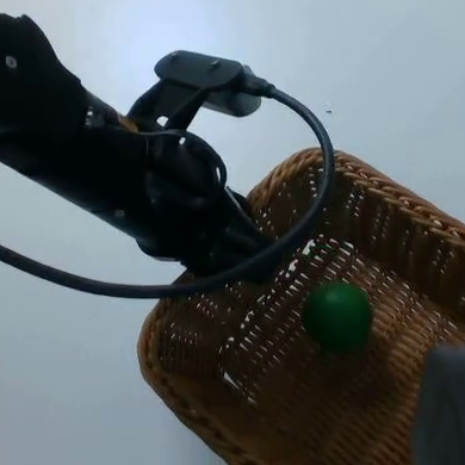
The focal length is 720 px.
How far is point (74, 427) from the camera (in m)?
0.537
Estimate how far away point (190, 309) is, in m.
0.483
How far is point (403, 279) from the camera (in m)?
0.520
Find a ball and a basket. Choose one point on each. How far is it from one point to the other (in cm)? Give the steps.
Ball: pixel (339, 315), depth ≈ 48.3 cm
Basket: pixel (411, 208), depth ≈ 47.3 cm
Offset across the image ≈ 8.4 cm
Depth offset = 48.3 − 47.3 = 1.0 cm
Straight-line distance = √(offset across the image² + depth offset²) = √(8.4² + 1.0²) = 8.5 cm
